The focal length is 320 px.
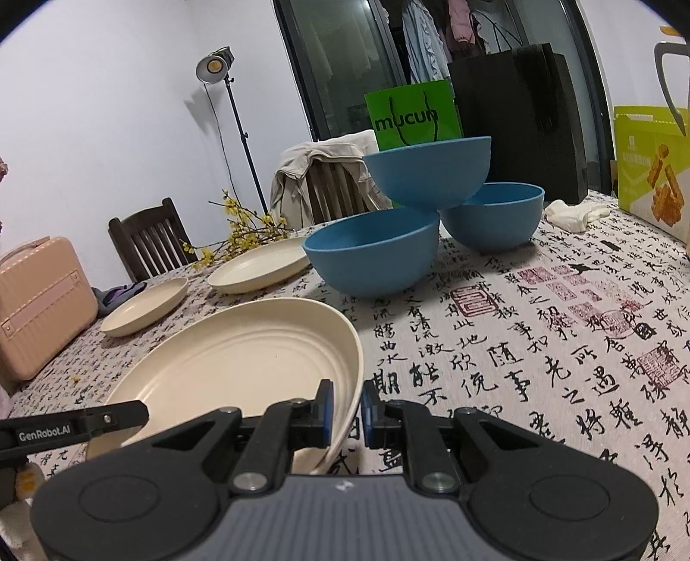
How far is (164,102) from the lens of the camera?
1220 millimetres

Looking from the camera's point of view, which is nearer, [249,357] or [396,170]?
[249,357]

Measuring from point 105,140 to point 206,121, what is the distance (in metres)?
0.974

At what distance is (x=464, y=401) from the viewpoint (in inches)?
7.49

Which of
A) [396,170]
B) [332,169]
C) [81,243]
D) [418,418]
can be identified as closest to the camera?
[418,418]

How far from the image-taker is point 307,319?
8.19 inches

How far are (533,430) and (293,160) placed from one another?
4.435 ft

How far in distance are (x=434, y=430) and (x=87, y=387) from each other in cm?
47.3

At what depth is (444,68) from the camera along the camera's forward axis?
1959 mm

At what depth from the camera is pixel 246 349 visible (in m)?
0.217

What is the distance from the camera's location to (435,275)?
36.3 cm

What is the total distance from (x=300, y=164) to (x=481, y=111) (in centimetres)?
88.6

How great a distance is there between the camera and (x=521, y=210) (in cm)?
30.7

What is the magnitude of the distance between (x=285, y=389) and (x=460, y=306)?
18.6 centimetres

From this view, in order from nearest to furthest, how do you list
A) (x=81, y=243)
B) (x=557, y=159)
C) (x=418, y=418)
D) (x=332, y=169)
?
(x=418, y=418), (x=557, y=159), (x=81, y=243), (x=332, y=169)

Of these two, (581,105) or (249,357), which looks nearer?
(249,357)

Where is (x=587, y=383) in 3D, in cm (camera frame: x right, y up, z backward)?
(16.0, -4.7, -16.4)

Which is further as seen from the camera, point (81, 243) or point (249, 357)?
point (81, 243)

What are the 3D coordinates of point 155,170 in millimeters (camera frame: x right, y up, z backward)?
(-866, 641, -1168)

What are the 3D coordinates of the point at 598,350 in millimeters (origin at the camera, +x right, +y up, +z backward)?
(188, -29, -183)

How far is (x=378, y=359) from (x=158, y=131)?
1.608 metres

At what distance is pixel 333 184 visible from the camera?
1335 mm

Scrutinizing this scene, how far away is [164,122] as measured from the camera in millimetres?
1236
